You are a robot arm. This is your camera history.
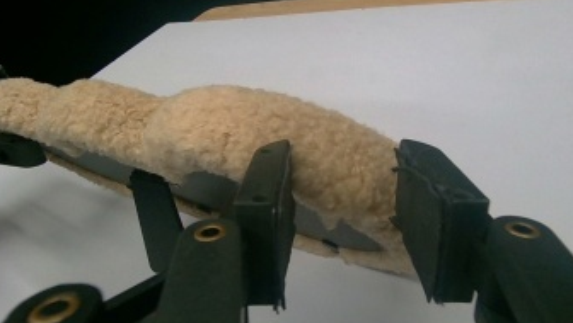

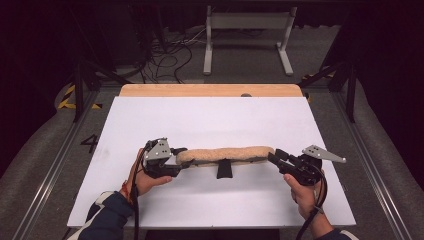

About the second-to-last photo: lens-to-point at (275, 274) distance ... 7.5 cm.
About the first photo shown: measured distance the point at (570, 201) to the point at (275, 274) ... 18.6 cm.
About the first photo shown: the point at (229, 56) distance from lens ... 47.2 cm.
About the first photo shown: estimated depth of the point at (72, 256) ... 29.0 cm.
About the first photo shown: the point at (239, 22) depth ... 55.5 cm.
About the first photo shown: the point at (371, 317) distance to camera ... 18.0 cm.
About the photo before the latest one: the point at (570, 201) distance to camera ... 18.4 cm.
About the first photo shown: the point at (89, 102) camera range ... 17.5 cm.
